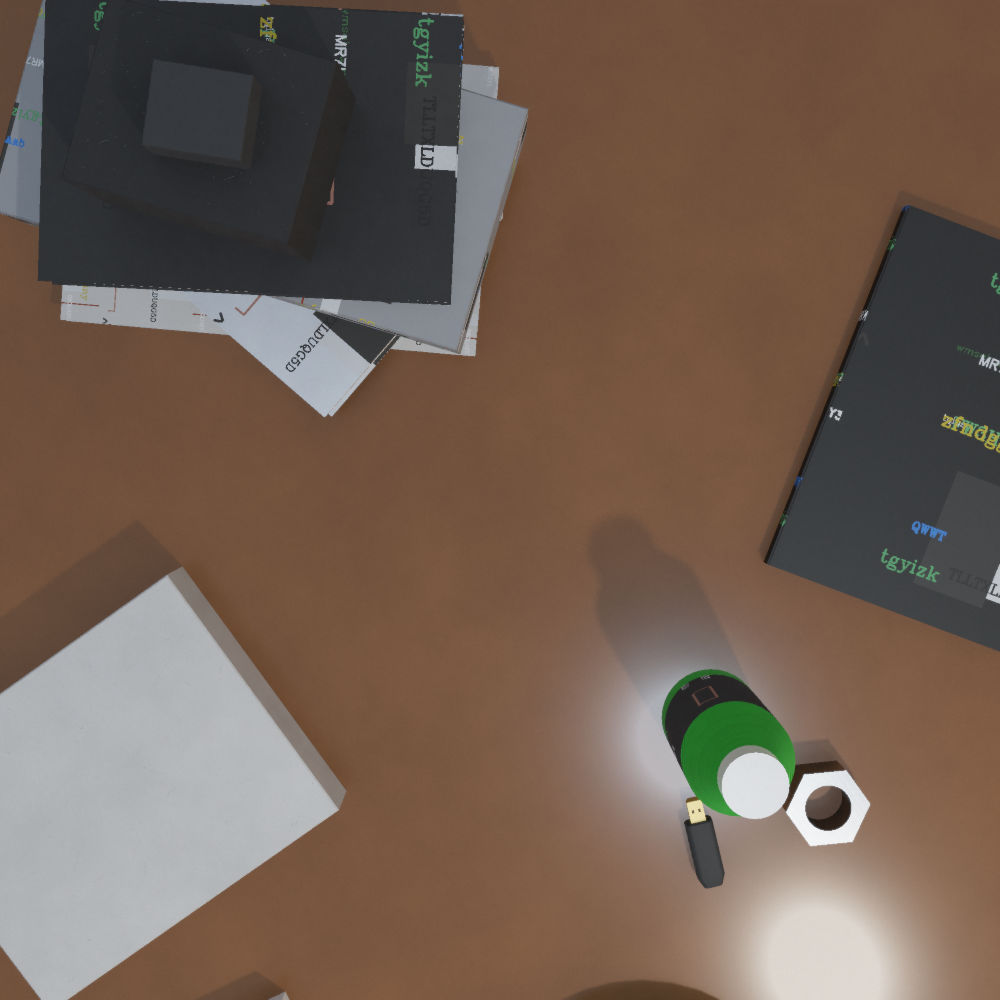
Measure how far the spot at (173, 200) and the nut at pixel (839, 820) are from each other. [mm] Leave out the unit.
467
What is the distance between the camera and the bottle at pixel (728, 744) (mm)? Leave out the unit.
631
Depth comparison between the spot at (182, 97) and the nut at pixel (839, 820): which is farther?
nut at pixel (839, 820)
Ranking the spot at (195, 198) and the spot at (785, 13) by distance from the camera, which comes out farther?
spot at (785, 13)
What is the depth value of the plug at pixel (703, 845) (mm)? Leave out the unit.
737
How far apart, point to point, are the bottle at pixel (728, 744) and the plug at pixel (703, 845) (mm)? Leave out the unit.
128
Judging by depth only, is the spot at (976, 18) nearer to the viewer than the spot at (173, 200)?
nope
